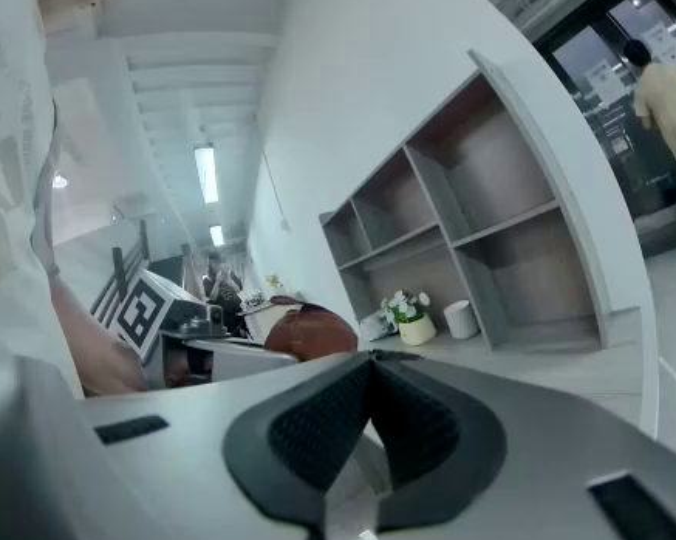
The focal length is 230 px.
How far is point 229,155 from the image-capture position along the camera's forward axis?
2.622 m

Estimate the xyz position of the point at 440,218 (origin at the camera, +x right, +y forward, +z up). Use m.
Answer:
(0.236, 0.497, 0.115)

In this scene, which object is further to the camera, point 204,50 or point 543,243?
point 204,50

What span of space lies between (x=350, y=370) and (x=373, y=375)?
0.68 inches

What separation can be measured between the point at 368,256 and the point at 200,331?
2.112 feet

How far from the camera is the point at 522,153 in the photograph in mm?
377

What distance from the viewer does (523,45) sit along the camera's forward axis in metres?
0.258

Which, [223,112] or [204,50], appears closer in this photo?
[204,50]

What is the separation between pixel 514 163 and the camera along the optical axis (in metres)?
0.400

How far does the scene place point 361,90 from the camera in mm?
744

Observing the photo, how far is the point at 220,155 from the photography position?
2.564m

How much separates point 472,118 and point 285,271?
7.997ft

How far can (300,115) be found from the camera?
1245 millimetres

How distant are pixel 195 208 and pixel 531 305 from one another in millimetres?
4309

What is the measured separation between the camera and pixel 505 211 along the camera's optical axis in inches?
18.26

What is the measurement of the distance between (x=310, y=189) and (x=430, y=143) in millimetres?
991

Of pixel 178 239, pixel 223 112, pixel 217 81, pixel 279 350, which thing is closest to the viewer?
pixel 279 350

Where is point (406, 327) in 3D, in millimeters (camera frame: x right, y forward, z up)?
(223, 760, -196)

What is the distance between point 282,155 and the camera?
171.7 centimetres

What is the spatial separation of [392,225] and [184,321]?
746 millimetres

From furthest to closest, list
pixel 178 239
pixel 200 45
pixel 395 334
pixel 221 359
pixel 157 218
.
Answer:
pixel 178 239
pixel 157 218
pixel 200 45
pixel 395 334
pixel 221 359

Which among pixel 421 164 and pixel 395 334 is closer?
pixel 421 164

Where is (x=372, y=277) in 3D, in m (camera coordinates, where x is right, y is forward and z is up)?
(0.157, 1.081, -0.038)
